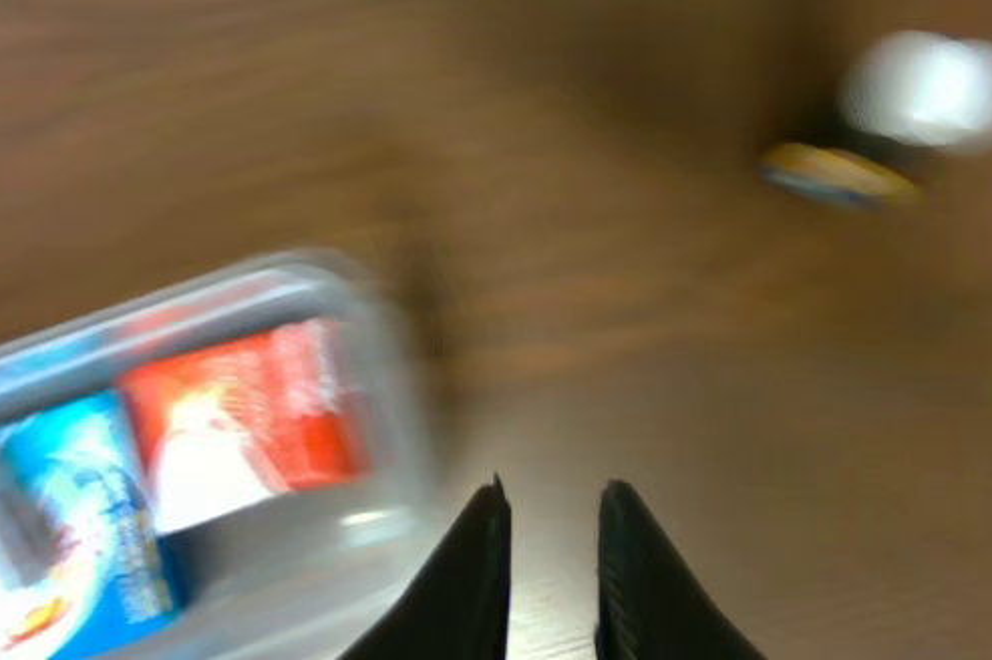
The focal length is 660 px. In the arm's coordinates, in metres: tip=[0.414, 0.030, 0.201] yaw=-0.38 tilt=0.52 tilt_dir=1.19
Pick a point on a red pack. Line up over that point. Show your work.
Red pack: at (240, 405)
Going straight down, the gripper lands at: (556, 411)
Offset right in the picture: about -0.133 m
Offset up in the picture: about 0.005 m
Picture right, in the arm's axes = (cos(yaw), sin(yaw)) = (cos(-0.38), sin(-0.38)) = (0.929, -0.371)
Picture up, in the arm's axes = (-sin(yaw), cos(yaw)) = (0.371, 0.929)
Move = offset right * picture right + offset up * picture up = -0.133 * (0.929, -0.371) + 0.005 * (0.371, 0.929) = (-0.122, 0.054) m
Goal = tip + move = (0.414, 0.030) + (-0.122, 0.054) = (0.292, 0.084) m
Length of the move = sqrt((-0.122)^2 + 0.054^2) = 0.133 m
Lined up already (within 0.02 m)? 0.133 >= 0.02, so no
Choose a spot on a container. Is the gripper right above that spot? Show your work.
Container: at (298, 566)
Going straight down, the gripper lands at: (556, 411)
Offset right in the picture: about -0.121 m
Offset up in the picture: about -0.072 m
Picture right, in the arm's axes = (cos(yaw), sin(yaw)) = (cos(-0.38), sin(-0.38)) = (0.929, -0.371)
Picture up, in the arm's axes = (-sin(yaw), cos(yaw)) = (0.371, 0.929)
Move = offset right * picture right + offset up * picture up = -0.121 * (0.929, -0.371) + (-0.072) * (0.371, 0.929) = (-0.139, -0.022) m
Goal = tip + move = (0.414, 0.030) + (-0.139, -0.022) = (0.275, 0.008) m
Length of the move = sqrt((-0.139)^2 + (-0.022)^2) = 0.141 m
Lined up (within 0.02 m)? 0.141 >= 0.02, so no
